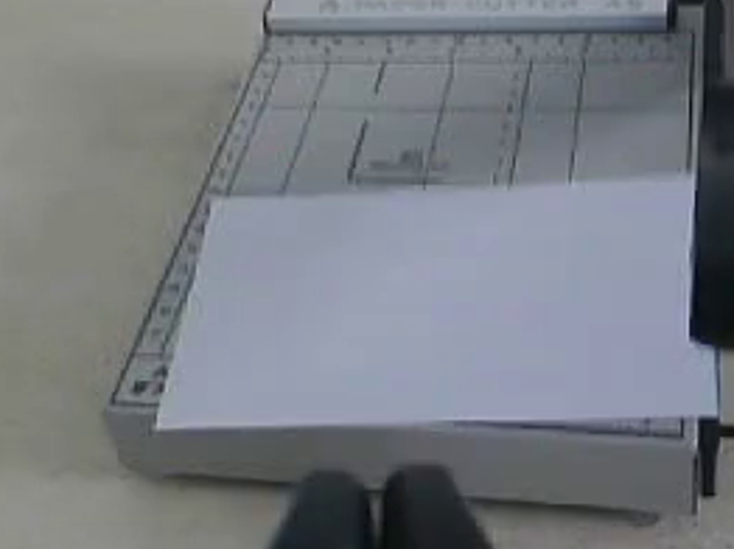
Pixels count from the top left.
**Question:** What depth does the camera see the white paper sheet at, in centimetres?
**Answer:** 42.6 centimeters.

